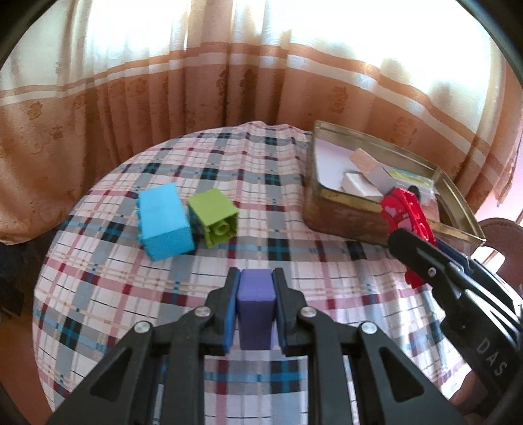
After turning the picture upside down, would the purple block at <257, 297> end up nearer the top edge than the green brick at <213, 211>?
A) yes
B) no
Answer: A) yes
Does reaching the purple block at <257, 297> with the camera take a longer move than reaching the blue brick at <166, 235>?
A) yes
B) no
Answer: B) no
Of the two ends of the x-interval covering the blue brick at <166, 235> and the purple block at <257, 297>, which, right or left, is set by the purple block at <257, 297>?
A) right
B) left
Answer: A) right
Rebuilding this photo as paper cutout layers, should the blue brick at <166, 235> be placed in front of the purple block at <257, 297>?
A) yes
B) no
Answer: B) no
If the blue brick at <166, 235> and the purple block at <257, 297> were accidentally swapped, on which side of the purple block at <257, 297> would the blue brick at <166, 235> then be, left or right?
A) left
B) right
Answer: B) right
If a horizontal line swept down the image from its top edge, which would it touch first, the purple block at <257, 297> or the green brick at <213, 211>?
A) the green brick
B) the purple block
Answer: A) the green brick
